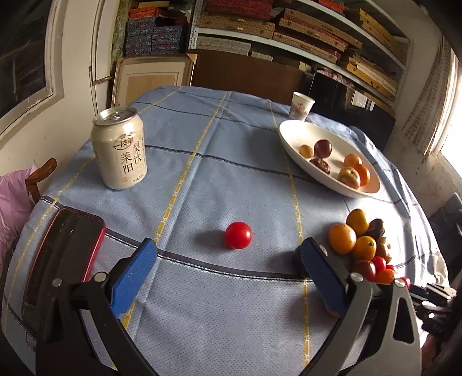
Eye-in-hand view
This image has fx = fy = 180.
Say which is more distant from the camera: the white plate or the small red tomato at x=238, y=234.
white plate

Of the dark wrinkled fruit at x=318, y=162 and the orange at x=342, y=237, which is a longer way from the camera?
dark wrinkled fruit

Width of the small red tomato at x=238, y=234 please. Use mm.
27

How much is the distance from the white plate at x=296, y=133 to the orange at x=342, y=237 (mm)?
273

